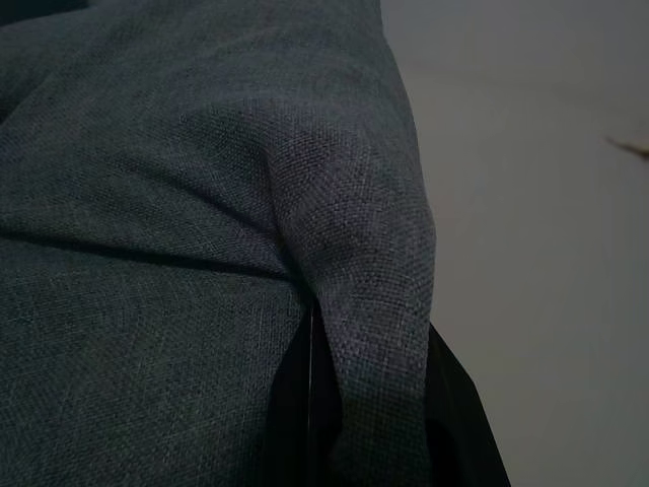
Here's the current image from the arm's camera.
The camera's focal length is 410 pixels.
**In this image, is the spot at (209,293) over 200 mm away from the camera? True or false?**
false

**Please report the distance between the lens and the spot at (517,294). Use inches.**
approximately 12.7 in

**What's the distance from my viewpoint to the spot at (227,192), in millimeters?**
approximately 104 mm

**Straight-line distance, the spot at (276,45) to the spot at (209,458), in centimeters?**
approximately 12.1 cm

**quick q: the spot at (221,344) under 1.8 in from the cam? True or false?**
false

